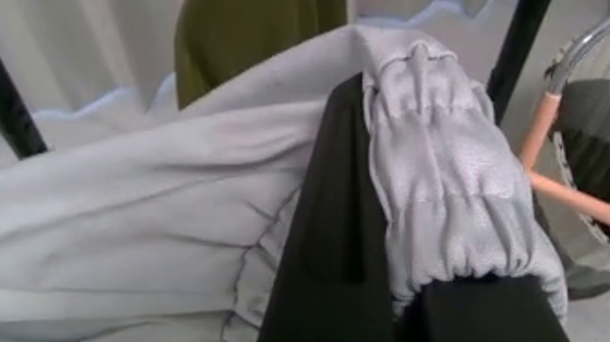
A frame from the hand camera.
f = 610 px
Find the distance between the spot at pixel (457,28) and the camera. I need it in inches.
72.0 inches
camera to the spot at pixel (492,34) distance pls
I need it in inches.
71.6 inches
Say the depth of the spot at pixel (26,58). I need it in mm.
1395 millimeters
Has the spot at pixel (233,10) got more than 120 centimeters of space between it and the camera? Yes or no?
no
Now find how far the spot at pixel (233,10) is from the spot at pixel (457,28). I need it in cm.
139.2 centimeters
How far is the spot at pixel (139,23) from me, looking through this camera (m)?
1.392 meters
